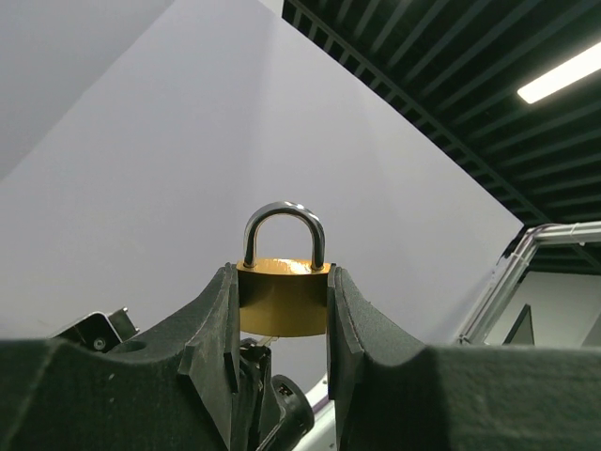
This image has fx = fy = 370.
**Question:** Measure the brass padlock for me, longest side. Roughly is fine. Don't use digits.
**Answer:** five centimetres

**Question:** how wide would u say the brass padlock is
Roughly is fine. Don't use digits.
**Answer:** three centimetres

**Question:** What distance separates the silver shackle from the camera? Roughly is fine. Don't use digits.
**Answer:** fifteen centimetres

